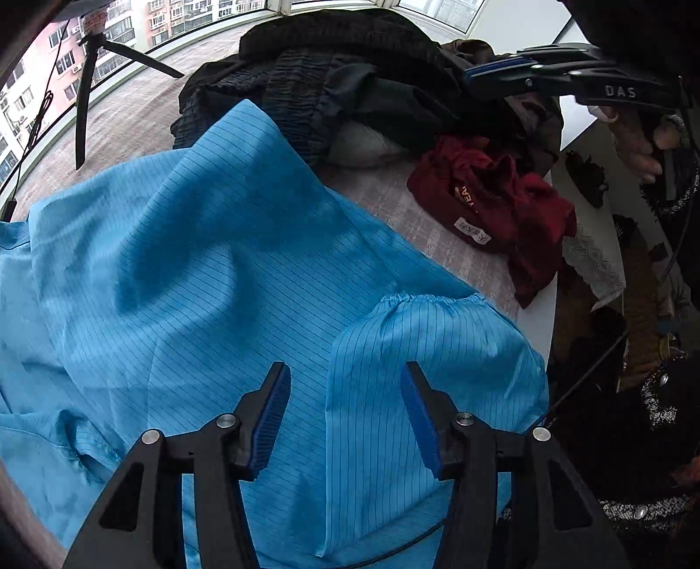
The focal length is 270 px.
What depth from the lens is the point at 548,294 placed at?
0.826 ft

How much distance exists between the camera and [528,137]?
0.242 m

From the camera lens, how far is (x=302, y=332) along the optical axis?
177mm

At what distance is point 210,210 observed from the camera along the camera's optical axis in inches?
6.17

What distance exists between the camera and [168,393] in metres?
0.142

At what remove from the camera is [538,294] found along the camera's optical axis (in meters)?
0.247

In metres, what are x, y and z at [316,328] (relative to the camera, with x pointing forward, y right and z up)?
(0.180, -0.020, -0.022)

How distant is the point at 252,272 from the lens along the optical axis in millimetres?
175

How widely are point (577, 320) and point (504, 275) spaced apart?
39.34 inches

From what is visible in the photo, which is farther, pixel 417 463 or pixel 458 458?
pixel 417 463

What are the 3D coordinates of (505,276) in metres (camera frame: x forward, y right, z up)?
(0.239, 0.161, 0.019)

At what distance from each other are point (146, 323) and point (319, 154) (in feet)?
0.612

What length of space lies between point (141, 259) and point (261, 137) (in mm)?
121

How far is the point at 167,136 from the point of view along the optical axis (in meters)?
0.224

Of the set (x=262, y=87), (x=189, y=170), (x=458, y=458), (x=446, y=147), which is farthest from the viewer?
(x=446, y=147)

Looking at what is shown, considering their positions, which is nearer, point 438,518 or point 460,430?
point 460,430

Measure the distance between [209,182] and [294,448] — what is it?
18.4cm

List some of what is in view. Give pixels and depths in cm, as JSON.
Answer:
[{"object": "blue garment", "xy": [210, 272], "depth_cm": 16.5}]
